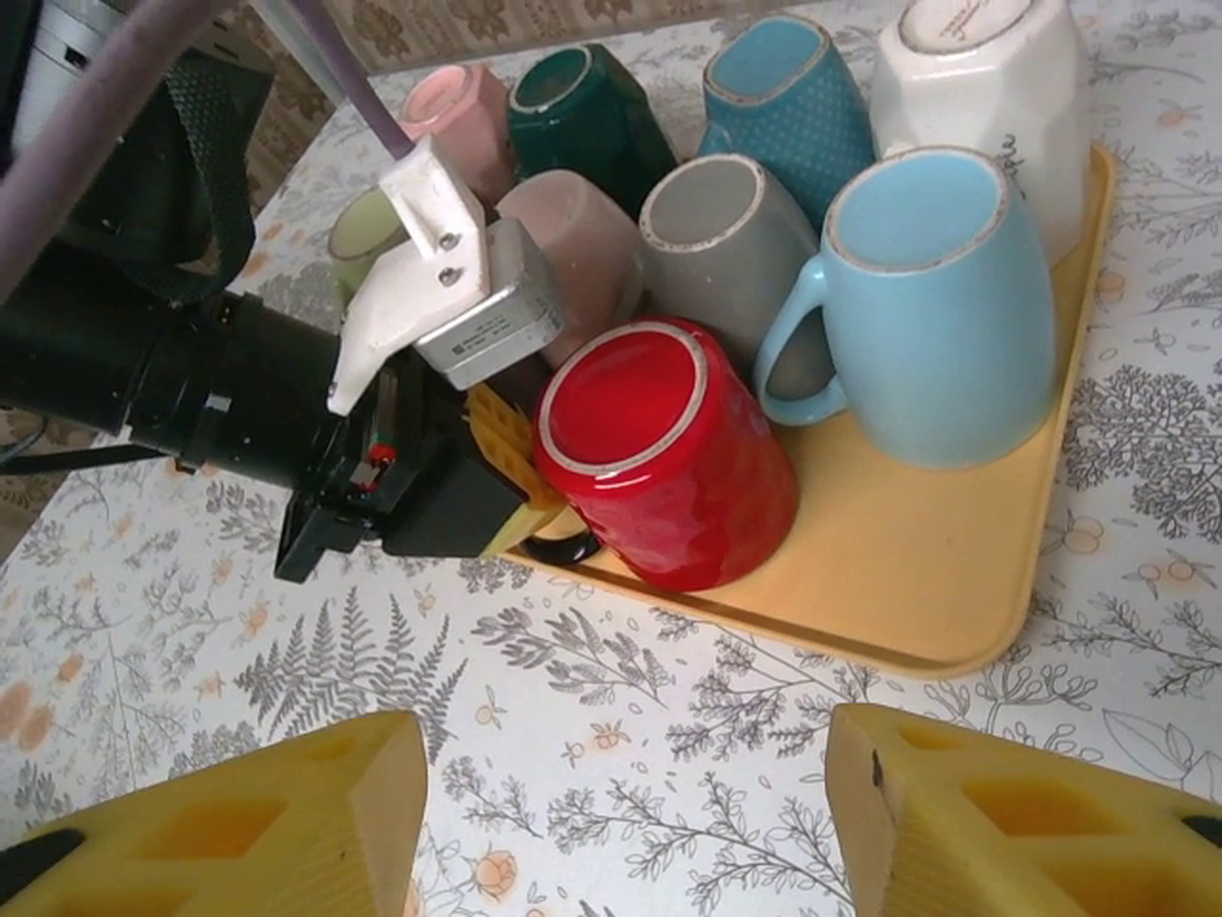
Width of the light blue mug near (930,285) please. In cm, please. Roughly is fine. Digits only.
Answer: 9
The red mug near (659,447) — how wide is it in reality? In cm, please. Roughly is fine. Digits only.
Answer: 8
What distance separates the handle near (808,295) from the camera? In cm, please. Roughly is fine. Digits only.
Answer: 27
